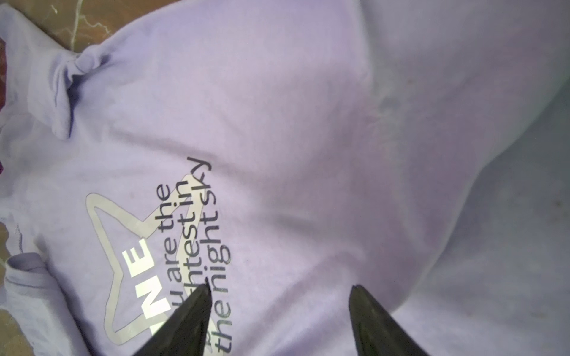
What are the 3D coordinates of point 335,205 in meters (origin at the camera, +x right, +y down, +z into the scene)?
(0.032, 0.014, 0.115)

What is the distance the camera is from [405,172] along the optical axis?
0.103 m

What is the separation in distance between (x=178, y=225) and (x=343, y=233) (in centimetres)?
12.2

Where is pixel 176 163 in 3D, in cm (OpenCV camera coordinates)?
(-7.8, -1.0, 15.3)

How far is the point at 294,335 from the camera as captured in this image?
0.419 ft

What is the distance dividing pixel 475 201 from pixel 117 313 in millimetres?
282

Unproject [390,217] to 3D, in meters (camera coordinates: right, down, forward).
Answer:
(0.059, 0.020, 0.106)

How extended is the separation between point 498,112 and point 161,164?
203 mm

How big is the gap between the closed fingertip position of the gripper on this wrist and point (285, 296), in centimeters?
4.0

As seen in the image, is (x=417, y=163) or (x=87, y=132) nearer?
(x=417, y=163)

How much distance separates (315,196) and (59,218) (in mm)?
271

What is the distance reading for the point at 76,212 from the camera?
201 mm

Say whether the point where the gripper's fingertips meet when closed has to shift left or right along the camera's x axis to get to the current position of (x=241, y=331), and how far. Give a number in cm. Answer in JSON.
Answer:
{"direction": "left", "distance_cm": 2.5}

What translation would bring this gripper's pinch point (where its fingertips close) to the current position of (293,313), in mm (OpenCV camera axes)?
(10, 29, 33)

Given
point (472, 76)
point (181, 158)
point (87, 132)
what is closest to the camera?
point (472, 76)

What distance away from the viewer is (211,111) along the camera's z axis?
0.140 m

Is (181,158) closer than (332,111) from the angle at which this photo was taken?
No

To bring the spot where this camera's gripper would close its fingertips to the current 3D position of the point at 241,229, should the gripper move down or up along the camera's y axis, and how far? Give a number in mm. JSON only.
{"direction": "up", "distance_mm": 18}

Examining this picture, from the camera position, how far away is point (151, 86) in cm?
15.7

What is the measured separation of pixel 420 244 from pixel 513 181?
4.6 centimetres

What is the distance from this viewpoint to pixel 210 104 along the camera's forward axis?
140mm

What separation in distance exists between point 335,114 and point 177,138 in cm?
11.4

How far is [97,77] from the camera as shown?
0.585ft

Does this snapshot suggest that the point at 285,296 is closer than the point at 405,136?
No

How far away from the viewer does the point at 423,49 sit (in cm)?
9.8

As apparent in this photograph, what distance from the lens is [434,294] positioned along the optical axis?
10.2cm

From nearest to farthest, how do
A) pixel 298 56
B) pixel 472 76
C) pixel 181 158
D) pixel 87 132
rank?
pixel 472 76 < pixel 298 56 < pixel 181 158 < pixel 87 132
